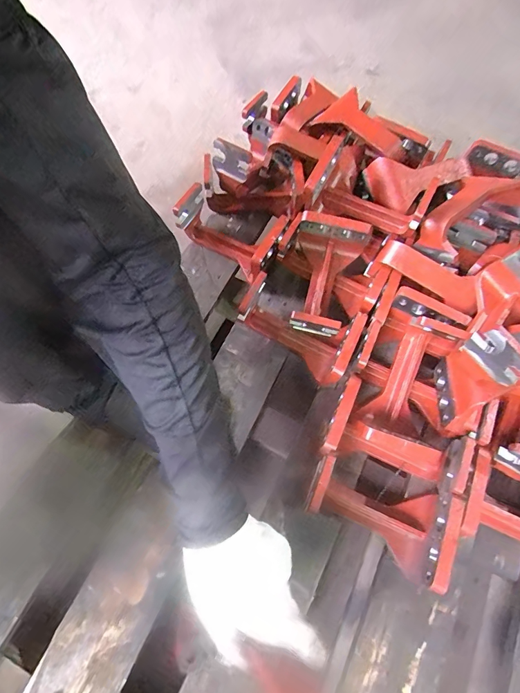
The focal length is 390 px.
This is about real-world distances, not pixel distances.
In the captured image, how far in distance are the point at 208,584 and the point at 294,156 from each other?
2.091 feet

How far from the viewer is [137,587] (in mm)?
474

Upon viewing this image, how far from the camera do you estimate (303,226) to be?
579 millimetres

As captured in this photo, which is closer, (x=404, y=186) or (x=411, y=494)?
(x=411, y=494)

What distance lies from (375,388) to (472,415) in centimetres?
14.0

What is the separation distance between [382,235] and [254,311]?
239 mm

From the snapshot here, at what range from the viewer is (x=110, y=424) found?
517 mm

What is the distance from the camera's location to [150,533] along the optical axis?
512 millimetres

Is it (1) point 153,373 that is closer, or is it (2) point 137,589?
(1) point 153,373

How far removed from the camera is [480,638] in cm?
56.1

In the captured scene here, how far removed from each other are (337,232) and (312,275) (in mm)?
84

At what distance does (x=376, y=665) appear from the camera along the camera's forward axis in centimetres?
45.0

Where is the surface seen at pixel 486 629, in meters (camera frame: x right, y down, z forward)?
(0.331, 0.413, 0.564)

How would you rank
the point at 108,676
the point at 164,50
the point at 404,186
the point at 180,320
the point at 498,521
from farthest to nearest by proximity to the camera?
the point at 164,50
the point at 404,186
the point at 498,521
the point at 108,676
the point at 180,320

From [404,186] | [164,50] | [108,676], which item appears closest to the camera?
[108,676]

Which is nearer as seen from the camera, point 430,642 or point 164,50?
point 430,642

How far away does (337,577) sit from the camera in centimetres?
58.4

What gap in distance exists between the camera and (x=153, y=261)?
0.875 ft

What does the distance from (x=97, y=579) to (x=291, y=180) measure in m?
0.680

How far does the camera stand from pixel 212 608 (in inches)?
12.94

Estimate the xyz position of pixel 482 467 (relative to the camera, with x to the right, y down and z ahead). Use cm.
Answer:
(26.7, 14.6, 46.5)

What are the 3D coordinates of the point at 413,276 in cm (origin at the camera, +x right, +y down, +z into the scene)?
(21.9, -10.0, 54.9)

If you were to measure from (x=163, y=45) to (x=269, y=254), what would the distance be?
118.0cm
